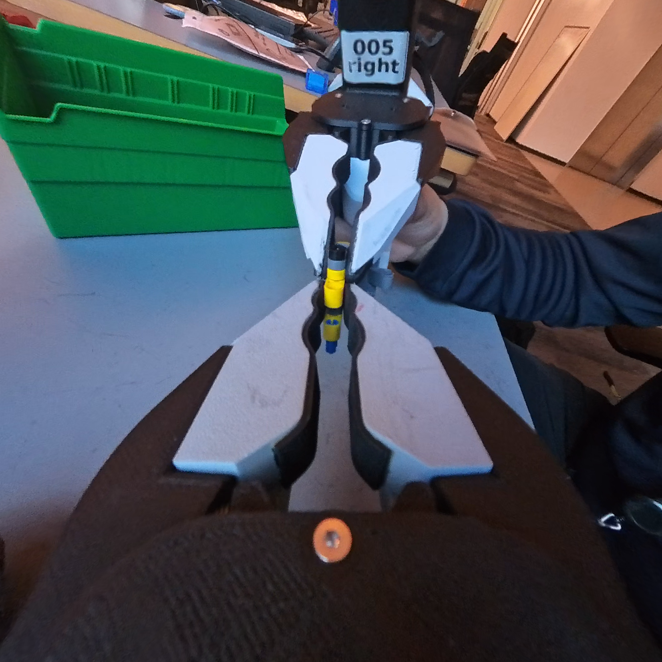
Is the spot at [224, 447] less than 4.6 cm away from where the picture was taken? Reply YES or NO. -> NO
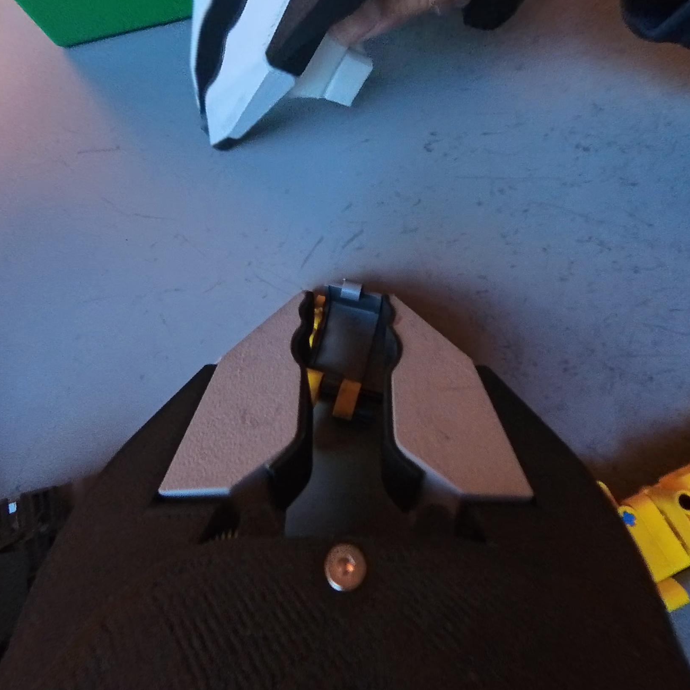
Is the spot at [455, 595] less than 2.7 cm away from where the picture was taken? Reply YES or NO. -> NO
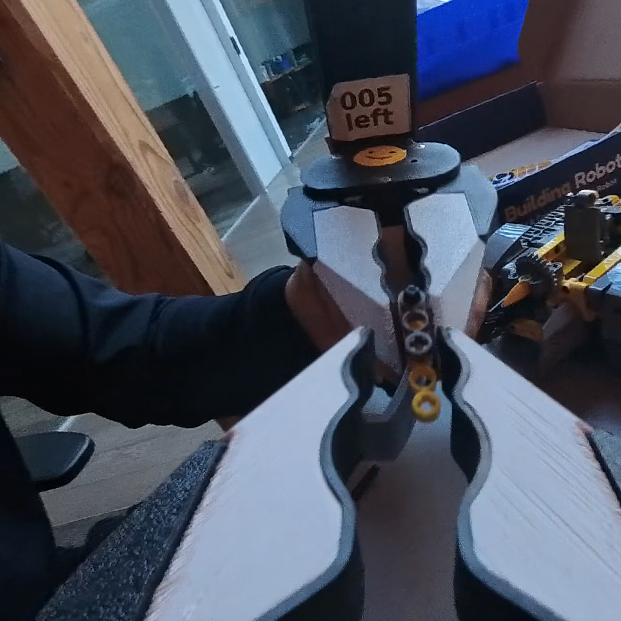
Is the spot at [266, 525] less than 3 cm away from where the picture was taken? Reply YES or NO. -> NO
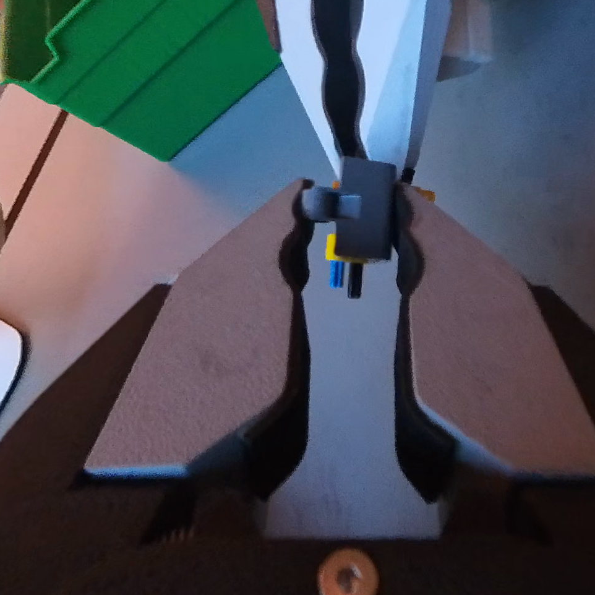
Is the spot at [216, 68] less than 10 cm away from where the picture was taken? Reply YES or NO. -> NO
